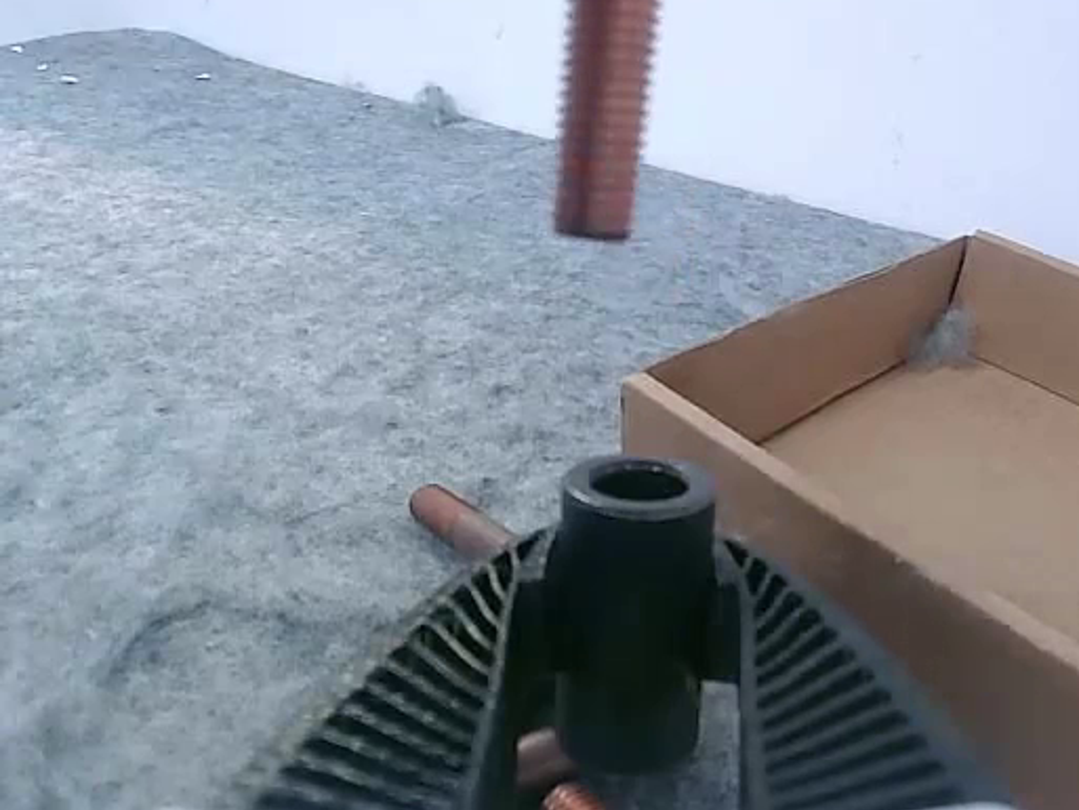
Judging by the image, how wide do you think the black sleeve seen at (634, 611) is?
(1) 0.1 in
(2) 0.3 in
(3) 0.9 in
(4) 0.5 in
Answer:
(3) 0.9 in
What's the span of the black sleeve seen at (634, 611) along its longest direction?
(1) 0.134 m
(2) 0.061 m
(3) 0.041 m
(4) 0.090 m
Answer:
(3) 0.041 m
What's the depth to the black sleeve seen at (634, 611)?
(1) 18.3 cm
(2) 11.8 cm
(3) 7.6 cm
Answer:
(2) 11.8 cm
